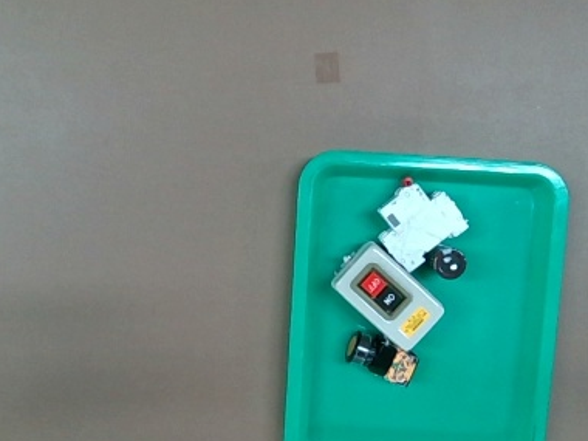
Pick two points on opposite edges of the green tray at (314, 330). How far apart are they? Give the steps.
Real size ≈ 26.5 cm
Edge pixels: (290, 313), (556, 329)
Size in pixels = √((556 − 290)² + (329 − 313)²) = 266 px
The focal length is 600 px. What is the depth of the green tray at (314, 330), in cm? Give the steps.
Distance from the camera = focal length × real size / size in pixels = 600 × 26.5 / 266 = 59.8 cm
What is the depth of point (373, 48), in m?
0.595
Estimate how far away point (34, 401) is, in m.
0.632
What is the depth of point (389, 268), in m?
0.561
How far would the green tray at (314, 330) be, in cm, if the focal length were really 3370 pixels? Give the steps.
Distance from the camera = focal length × real size / size in pixels = 3370 × 26.5 / 266 = 335.7 cm
